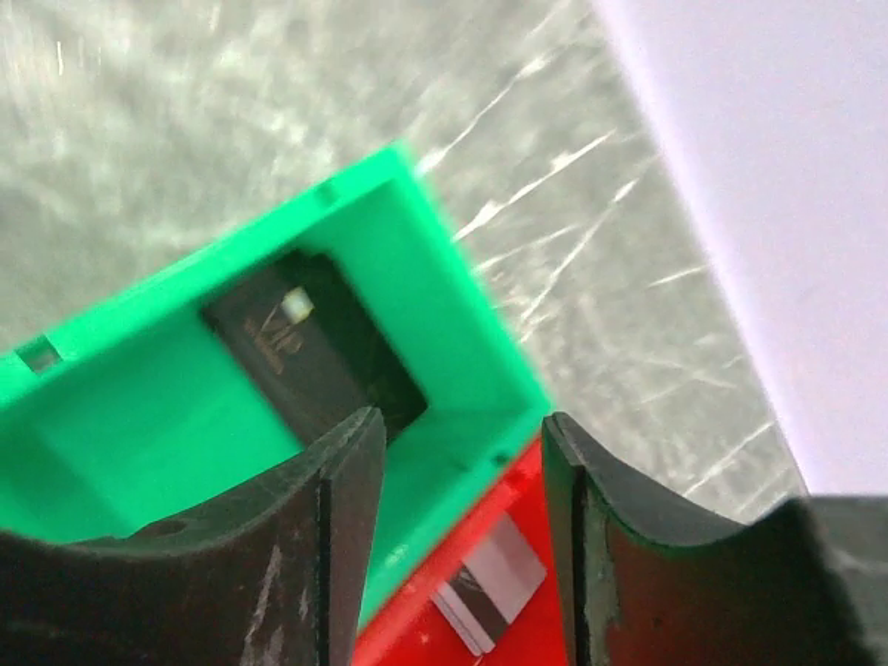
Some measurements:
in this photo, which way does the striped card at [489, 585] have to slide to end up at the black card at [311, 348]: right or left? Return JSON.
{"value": "left"}
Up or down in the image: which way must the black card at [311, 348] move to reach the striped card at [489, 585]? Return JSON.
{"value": "down"}
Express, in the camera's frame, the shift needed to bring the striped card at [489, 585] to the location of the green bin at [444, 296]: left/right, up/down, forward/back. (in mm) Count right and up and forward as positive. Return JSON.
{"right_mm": -17, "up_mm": 139, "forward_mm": -75}
